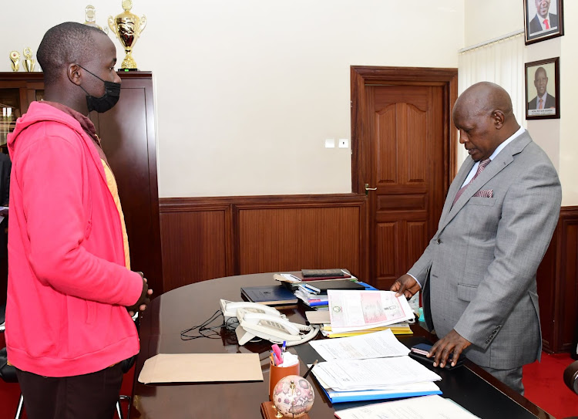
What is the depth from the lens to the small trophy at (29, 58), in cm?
444.1
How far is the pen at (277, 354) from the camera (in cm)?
135.5
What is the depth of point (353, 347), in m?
1.70
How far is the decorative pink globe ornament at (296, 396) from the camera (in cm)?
122.9
